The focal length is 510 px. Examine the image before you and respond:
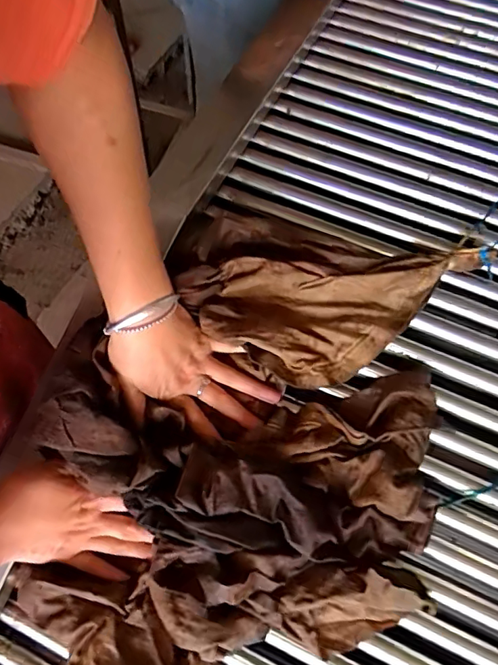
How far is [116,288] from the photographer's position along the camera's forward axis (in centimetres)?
42.4

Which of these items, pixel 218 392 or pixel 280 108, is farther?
pixel 280 108

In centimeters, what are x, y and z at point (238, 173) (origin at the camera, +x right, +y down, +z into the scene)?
(-1.2, -18.4, 59.4)

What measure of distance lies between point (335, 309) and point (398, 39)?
0.461 meters

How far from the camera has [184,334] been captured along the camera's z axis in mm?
472

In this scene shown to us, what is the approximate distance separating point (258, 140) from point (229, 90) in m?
0.619

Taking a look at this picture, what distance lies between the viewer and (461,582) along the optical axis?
45.2cm

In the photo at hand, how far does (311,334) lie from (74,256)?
1.442 m

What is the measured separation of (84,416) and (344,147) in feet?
1.419

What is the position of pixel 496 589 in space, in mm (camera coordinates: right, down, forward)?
(216, 224, 450)

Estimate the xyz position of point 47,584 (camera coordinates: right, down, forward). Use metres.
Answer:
(-0.173, 0.216, 0.439)

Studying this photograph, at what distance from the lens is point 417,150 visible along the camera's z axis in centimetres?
61.6

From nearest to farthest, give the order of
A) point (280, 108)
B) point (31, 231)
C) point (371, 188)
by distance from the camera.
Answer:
point (371, 188), point (280, 108), point (31, 231)

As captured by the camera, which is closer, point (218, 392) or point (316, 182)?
point (218, 392)

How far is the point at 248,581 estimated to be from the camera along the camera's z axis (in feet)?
1.356

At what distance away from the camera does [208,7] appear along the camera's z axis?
96.7 centimetres

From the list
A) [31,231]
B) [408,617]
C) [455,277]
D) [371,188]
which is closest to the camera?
[408,617]

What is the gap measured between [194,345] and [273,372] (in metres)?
0.079

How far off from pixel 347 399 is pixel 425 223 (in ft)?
0.731

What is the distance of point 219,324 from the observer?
0.475 metres

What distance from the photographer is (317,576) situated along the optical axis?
432mm

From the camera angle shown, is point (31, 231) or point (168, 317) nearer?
point (168, 317)

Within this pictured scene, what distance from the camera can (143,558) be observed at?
47.3 centimetres
